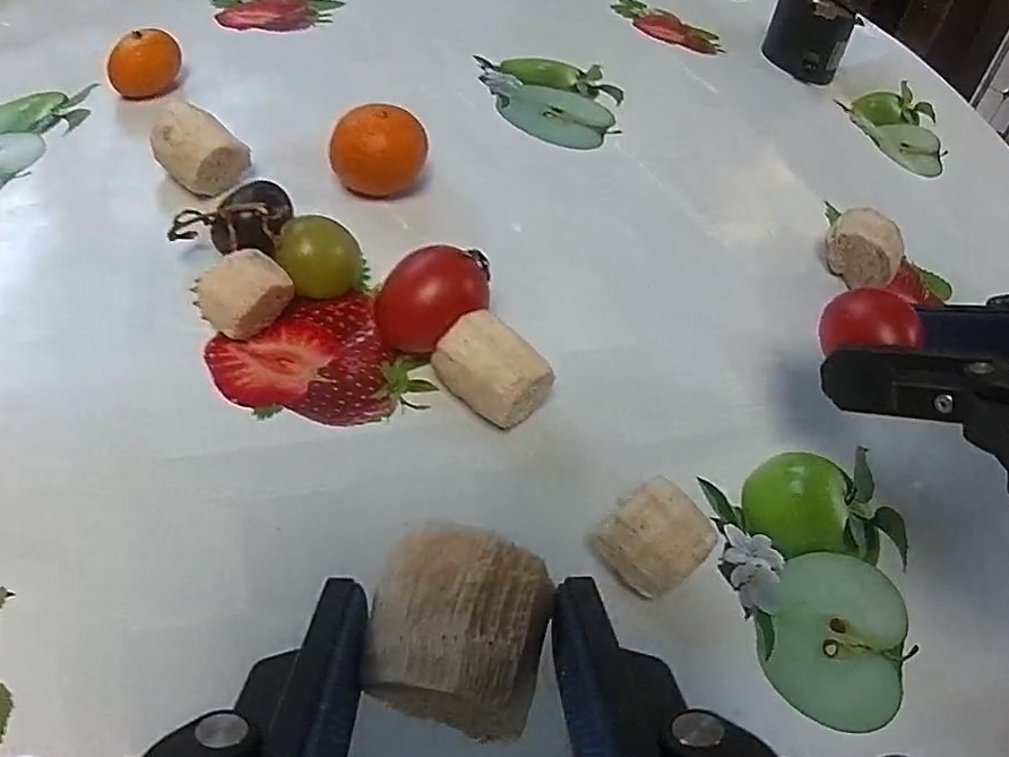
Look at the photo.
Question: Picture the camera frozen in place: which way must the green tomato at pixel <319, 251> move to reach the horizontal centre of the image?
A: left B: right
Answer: B: right

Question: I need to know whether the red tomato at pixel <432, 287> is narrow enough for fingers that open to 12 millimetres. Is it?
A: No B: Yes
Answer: A: No

